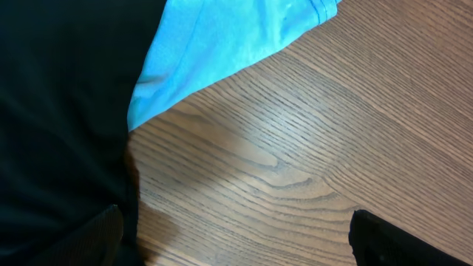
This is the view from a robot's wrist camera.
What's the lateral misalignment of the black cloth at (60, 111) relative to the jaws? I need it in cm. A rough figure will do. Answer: left: 13
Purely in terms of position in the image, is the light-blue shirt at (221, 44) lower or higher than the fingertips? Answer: higher
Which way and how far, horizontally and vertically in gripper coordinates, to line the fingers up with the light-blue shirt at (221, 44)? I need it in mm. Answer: left: 13 and up: 50
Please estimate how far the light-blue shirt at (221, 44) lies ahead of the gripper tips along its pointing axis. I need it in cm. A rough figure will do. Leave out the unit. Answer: 14
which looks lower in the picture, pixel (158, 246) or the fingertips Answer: pixel (158, 246)
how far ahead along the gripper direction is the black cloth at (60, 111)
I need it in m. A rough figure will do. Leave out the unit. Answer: 0.09
